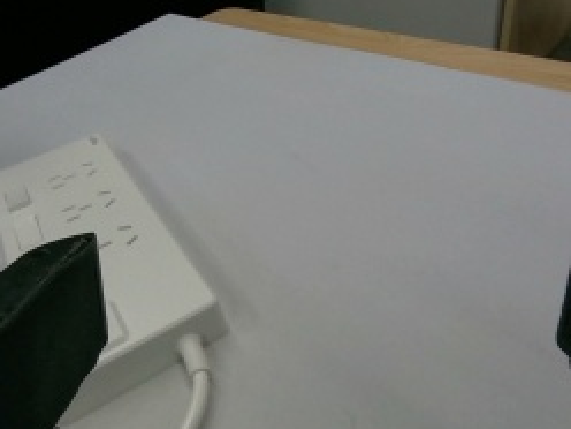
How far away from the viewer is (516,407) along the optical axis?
199 millimetres

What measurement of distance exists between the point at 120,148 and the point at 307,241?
19.7 centimetres

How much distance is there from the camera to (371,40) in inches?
21.79

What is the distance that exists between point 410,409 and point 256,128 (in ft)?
0.845

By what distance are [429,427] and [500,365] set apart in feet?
0.144

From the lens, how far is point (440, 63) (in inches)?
19.01

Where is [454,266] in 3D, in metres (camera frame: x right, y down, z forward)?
(0.088, 0.027, 0.261)

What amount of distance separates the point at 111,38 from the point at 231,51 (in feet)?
2.563

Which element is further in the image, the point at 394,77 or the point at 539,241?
the point at 394,77

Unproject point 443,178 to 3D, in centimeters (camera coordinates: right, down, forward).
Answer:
(10.0, -2.3, 31.8)

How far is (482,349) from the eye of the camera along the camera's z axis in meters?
0.221

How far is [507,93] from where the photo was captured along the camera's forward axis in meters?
0.388

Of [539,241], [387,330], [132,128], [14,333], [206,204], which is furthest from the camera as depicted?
[132,128]

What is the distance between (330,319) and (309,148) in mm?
157

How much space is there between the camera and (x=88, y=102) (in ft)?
1.590

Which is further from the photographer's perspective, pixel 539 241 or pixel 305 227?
pixel 305 227

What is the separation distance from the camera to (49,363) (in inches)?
2.89

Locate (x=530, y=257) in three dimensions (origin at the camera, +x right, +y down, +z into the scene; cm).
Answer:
(12.7, 2.2, 25.9)

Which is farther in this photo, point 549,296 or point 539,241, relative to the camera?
point 539,241

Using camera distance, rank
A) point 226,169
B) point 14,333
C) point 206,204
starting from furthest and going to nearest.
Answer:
point 226,169 > point 206,204 > point 14,333

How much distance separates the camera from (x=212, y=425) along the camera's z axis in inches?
8.30

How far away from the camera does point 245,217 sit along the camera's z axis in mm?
315

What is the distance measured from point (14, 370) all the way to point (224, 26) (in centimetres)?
58.8
